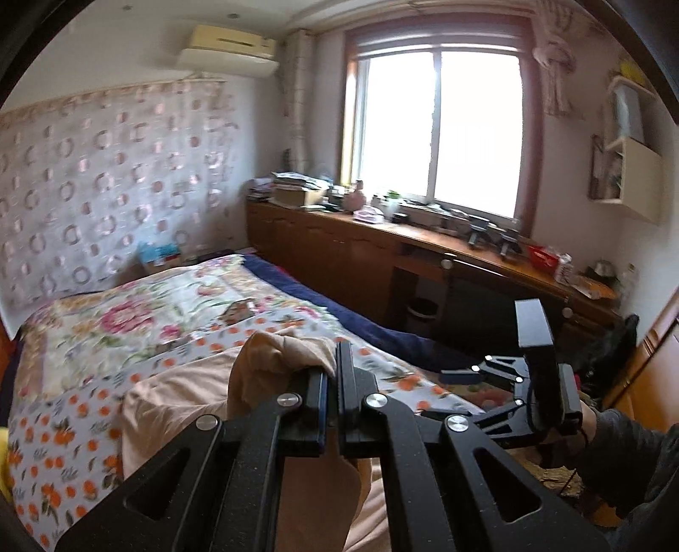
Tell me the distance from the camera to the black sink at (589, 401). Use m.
not found
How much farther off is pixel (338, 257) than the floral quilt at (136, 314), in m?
0.71 meters
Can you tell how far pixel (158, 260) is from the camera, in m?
1.48 meters
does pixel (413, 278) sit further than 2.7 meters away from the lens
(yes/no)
no
